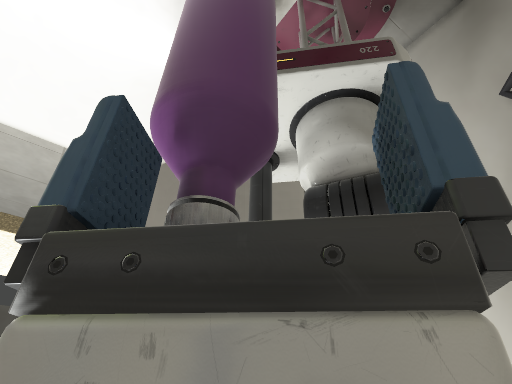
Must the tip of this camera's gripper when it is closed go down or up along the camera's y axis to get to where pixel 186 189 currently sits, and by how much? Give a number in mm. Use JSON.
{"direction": "down", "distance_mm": 29}

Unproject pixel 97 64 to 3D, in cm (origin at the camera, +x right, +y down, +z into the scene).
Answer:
(-15.7, -12.6, 31.1)

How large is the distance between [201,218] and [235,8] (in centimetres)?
13.7

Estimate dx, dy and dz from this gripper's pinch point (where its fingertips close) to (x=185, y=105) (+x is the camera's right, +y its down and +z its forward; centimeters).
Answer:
(-3.3, -1.1, 2.1)

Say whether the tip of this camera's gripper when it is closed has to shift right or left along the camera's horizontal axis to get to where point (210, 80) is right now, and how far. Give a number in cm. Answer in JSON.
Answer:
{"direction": "left", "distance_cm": 2.2}

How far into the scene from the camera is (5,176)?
6.671 ft

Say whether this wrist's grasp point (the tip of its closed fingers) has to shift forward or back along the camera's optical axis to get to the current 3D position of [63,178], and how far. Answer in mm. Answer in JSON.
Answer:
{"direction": "back", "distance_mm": 31}

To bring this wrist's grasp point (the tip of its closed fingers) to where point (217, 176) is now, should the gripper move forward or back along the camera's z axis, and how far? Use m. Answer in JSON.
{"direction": "forward", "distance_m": 0.018}

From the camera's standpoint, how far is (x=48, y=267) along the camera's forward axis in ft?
0.234

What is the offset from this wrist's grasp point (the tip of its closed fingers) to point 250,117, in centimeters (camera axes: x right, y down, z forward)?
(-0.3, -0.7, 2.5)

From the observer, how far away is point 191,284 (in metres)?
0.064

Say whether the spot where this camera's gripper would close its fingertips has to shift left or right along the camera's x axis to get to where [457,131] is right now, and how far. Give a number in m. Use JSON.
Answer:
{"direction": "right", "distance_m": 0.054}

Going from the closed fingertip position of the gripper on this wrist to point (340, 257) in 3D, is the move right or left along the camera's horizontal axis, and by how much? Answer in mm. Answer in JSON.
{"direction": "right", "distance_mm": 17}

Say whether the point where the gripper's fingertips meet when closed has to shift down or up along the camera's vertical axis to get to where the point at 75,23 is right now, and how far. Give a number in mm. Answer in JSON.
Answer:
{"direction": "up", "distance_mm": 119}

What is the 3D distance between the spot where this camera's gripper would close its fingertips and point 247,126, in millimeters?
26

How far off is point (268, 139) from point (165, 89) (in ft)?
0.188

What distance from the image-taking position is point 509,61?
0.894 meters

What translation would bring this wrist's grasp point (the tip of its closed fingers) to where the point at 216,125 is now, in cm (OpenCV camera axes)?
(-1.9, -0.1, 2.0)

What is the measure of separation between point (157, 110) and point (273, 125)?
0.059 metres

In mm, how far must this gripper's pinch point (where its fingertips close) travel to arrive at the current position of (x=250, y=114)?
27
